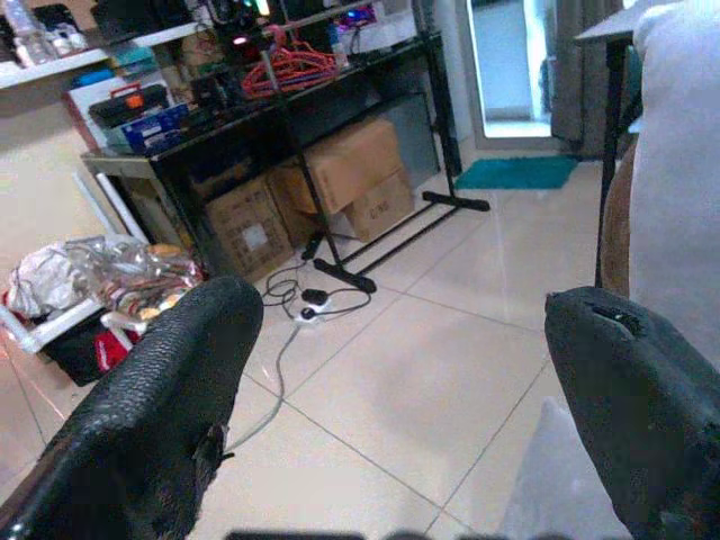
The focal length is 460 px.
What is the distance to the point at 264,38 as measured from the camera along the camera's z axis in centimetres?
137.6

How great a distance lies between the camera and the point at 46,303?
1.540 meters

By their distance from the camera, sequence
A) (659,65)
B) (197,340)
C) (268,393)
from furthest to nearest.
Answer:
1. (268,393)
2. (659,65)
3. (197,340)

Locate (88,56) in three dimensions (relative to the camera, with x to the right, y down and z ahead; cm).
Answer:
(-95.6, -73.1, 154.1)

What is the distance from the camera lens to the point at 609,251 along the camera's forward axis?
0.654 meters

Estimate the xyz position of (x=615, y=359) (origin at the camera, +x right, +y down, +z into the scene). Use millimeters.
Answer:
(40, 14, 73)

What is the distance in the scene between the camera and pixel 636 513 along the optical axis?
0.074m

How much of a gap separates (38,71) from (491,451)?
1764 millimetres

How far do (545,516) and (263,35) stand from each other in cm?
137.8

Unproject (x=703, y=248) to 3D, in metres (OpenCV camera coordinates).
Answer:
(0.228, -0.015, 0.310)

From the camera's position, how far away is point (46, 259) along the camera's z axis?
154.1 cm

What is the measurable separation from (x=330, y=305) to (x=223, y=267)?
0.384 meters

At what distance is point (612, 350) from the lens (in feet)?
0.242

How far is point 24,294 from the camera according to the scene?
1520 millimetres

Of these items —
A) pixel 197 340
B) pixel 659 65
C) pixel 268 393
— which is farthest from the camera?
pixel 268 393

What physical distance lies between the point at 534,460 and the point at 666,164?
46.2 cm

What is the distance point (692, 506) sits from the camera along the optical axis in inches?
2.48

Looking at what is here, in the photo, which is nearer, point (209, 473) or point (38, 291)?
point (209, 473)

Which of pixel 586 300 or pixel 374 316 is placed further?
pixel 374 316

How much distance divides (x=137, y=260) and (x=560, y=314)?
141.7 centimetres

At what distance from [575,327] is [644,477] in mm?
26

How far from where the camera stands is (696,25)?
0.980 ft

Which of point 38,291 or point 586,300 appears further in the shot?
point 38,291
